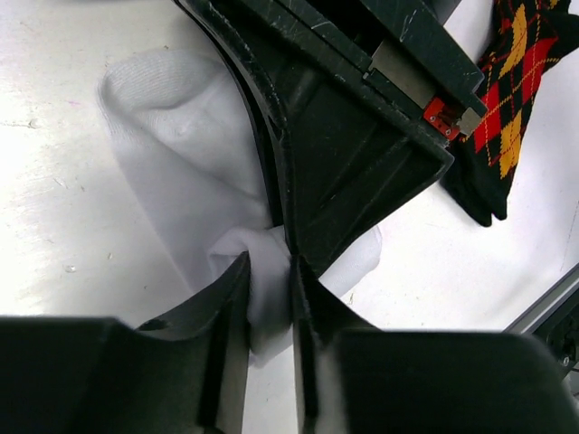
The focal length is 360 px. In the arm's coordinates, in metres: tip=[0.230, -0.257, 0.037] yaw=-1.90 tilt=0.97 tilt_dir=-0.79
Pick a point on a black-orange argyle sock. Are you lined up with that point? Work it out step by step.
Black-orange argyle sock: pixel (537, 31)
Where the gripper would land if lowered vertically: (274, 261)
Offset right in the image ≈ 0.235 m
Offset up in the image ≈ 0.159 m
Image right, in the arm's axes = (cos(yaw), sin(yaw)) = (cos(-1.90), sin(-1.90)) = (-0.323, -0.946)
Image up, in the arm's axes = (-sin(yaw), cos(yaw)) = (0.946, -0.323)
Move = offset right × image right + offset up × image up = 0.235 × (-0.323, -0.946) + 0.159 × (0.946, -0.323) = (0.075, -0.274) m
Goal = tip + move = (0.230, -0.257) + (0.075, -0.274) = (0.305, -0.531) m
Length of the move = √(0.075² + (-0.274)²) = 0.284 m
Lined up (within 0.02 m)? 0.284 ≥ 0.02, so no
